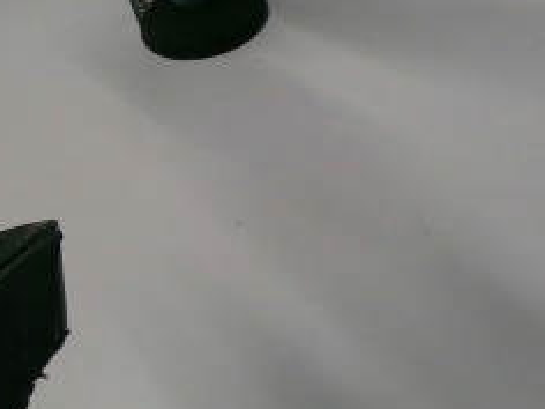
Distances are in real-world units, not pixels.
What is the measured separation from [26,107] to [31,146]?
3.7cm

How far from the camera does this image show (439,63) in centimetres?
26.3

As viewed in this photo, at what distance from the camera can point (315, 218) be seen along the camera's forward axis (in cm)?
21.5

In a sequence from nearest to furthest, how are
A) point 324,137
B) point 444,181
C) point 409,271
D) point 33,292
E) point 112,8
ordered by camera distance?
point 33,292
point 409,271
point 444,181
point 324,137
point 112,8

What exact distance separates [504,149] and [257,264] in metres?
0.119

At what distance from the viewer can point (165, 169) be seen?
246mm

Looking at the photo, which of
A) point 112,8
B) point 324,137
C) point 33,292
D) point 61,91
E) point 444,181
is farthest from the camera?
point 112,8

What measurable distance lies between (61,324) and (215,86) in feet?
0.703

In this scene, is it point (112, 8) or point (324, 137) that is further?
point (112, 8)

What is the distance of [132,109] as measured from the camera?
27.8cm

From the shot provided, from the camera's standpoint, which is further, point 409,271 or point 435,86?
point 435,86

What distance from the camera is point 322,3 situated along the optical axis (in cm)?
31.5

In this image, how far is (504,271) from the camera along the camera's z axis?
0.187 metres

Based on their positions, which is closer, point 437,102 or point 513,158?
point 513,158

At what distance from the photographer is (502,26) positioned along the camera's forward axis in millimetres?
274

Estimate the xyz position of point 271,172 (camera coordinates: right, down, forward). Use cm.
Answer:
(-0.1, -1.5, 23.4)

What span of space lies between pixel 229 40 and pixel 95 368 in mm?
197

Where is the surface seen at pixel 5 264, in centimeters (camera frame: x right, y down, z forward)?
(-3.8, 0.9, 7.0)

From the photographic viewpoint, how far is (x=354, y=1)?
310 millimetres

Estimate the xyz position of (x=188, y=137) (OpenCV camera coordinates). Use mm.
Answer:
(-44, -35, 257)

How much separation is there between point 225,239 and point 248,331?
0.044 m

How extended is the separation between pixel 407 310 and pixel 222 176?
0.104m

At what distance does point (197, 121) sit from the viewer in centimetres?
26.4
